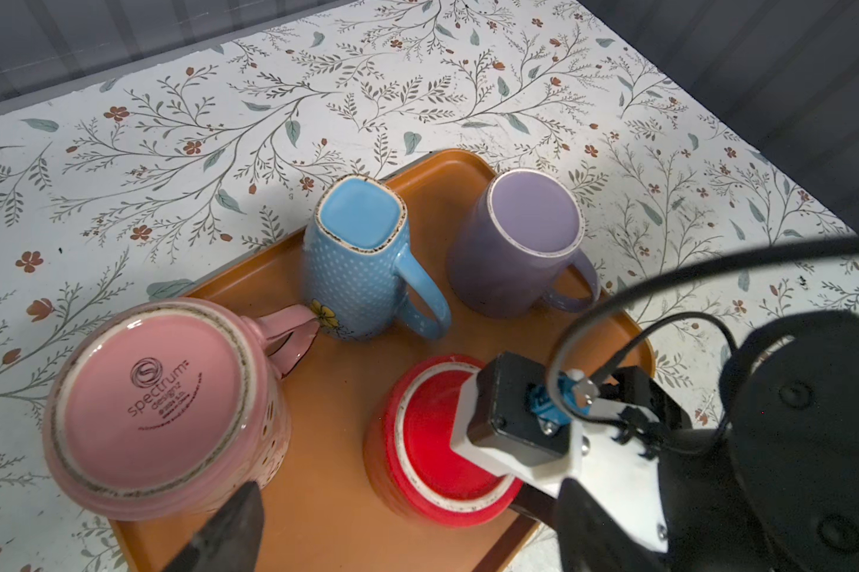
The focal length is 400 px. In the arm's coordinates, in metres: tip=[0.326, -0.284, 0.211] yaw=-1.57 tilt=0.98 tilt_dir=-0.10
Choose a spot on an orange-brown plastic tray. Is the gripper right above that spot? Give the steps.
Orange-brown plastic tray: at (355, 566)
Going straight down, the gripper lands at: (361, 511)
Offset right in the picture ≈ -0.002 m
Offset up in the picture ≈ -0.028 m
Picture right, in the arm's axes = (cos(yaw), sin(yaw)) = (cos(-1.57), sin(-1.57)) = (0.001, -1.000)
Picture up, in the arm's axes = (-sin(yaw), cos(yaw)) = (1.000, 0.001)
Move = offset right · picture right + offset up · picture up = -0.002 · (0.001, -1.000) + (-0.028) · (1.000, 0.001) = (-0.028, 0.002) m
Target = tip + move = (0.326, -0.284) + (-0.028, 0.002) = (0.298, -0.282) m
Distance to move = √((-0.028)² + 0.002²) = 0.028 m
Lined up (within 0.02 m)? 0.028 ≥ 0.02, so no
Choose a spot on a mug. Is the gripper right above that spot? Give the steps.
Mug: at (362, 267)
Going straight down, the gripper lands at: (361, 511)
Offset right in the picture ≈ -0.009 m
Offset up in the picture ≈ 0.116 m
Picture right, in the arm's axes = (cos(yaw), sin(yaw)) = (cos(-1.57), sin(-1.57)) = (0.001, -1.000)
Picture up, in the arm's axes = (-sin(yaw), cos(yaw)) = (1.000, 0.001)
Move = offset right · picture right + offset up · picture up = -0.009 · (0.001, -1.000) + 0.116 · (1.000, 0.001) = (0.116, 0.009) m
Target = tip + move = (0.326, -0.284) + (0.116, 0.009) = (0.442, -0.275) m
Distance to move = √(0.116² + 0.009²) = 0.116 m
Lined up (within 0.02 m)? 0.116 ≥ 0.02, so no
